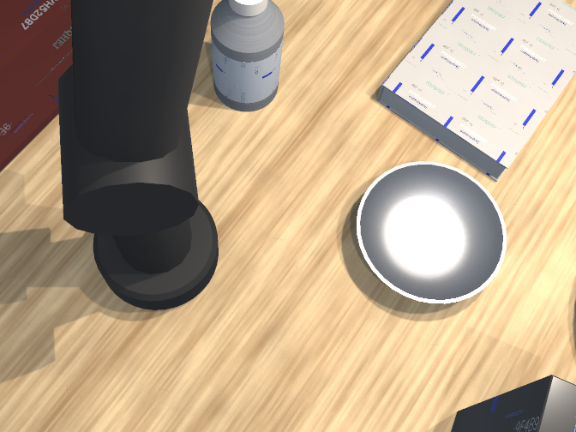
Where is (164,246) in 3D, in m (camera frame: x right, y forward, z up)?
(-0.085, 0.474, -0.021)

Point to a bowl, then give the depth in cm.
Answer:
[431,232], 58.4 cm

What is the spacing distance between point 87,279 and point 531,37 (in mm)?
453

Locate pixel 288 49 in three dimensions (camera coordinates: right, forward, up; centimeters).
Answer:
(0.0, 64.9, 15.7)

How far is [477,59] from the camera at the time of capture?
0.63 m

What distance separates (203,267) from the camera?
52.6 cm

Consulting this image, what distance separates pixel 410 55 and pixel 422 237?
0.17 meters

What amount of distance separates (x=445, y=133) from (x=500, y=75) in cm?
7.6

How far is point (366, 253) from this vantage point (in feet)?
1.79

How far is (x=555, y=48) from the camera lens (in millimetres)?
638

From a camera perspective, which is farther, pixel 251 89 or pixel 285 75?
pixel 285 75

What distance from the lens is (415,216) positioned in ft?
1.93

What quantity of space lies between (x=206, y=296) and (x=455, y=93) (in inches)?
11.11

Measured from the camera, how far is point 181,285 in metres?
0.52

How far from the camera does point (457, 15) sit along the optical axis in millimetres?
644

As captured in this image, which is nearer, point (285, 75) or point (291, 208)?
point (291, 208)

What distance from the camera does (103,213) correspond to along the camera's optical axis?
37.4 centimetres
